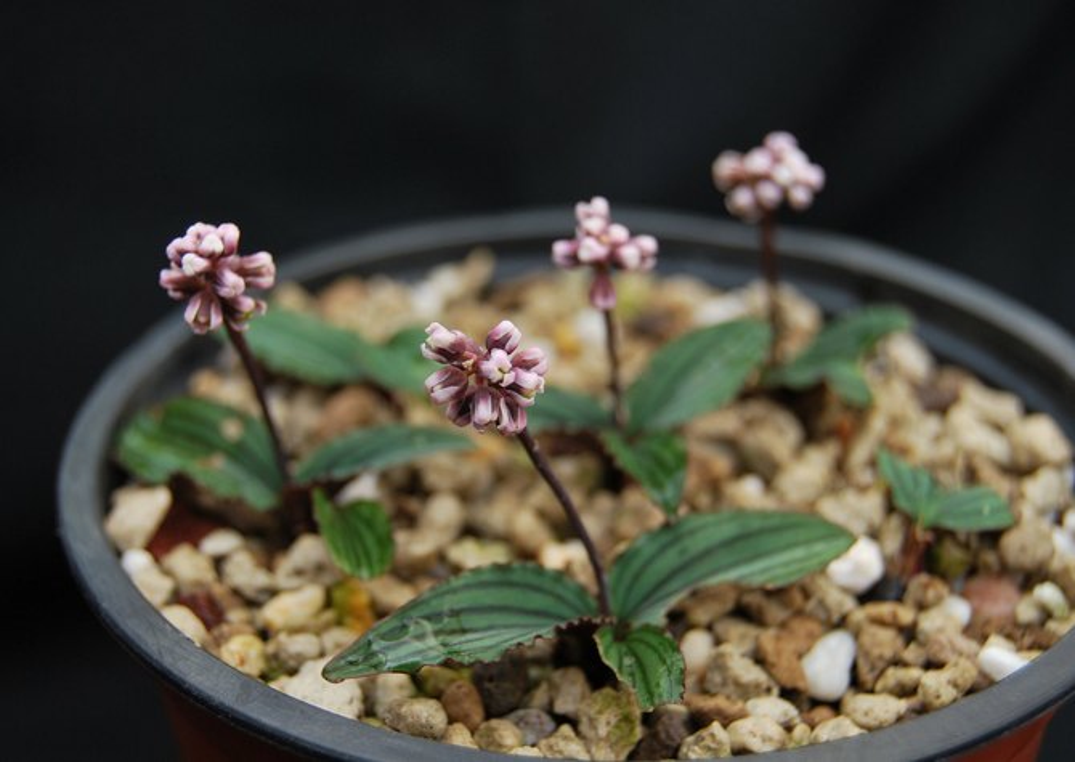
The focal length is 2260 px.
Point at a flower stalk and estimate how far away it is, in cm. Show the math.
Location: (231, 310)
Opposite edges: (196, 223), (305, 525)
Size in pixels = sqrt((305 - 196)^2 + (525 - 223)^2) = 321 px
Physical size ≈ 3.5 cm
Distance = focal length * physical size / size in pixels = 2260 * 3.5 / 321 = 24.6 cm
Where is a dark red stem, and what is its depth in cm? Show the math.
Location: (571, 517)
Opposite edges: (525, 429), (610, 616)
Size in pixels = sqrt((610 - 525)^2 + (616 - 429)^2) = 205 px
Physical size ≈ 2.2 cm
Distance = focal length * physical size / size in pixels = 2260 * 2.2 / 205 = 24.3 cm
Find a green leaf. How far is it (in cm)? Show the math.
Location: (467, 621)
Opposite edges: (326, 666), (580, 586)
Size in pixels = sqrt((580 - 326)^2 + (666 - 586)^2) = 266 px
Physical size ≈ 2.9 cm
Distance = focal length * physical size / size in pixels = 2260 * 2.9 / 266 = 24.6 cm
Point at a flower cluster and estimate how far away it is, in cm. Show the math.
Location: (485, 377)
Opposite edges: (422, 350), (533, 398)
Size in pixels = sqrt((533 - 422)^2 + (398 - 350)^2) = 121 px
Physical size ≈ 1.2 cm
Distance = focal length * physical size / size in pixels = 2260 * 1.2 / 121 = 22.4 cm
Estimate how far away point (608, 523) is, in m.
0.281
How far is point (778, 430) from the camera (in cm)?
29.3
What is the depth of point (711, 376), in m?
0.286
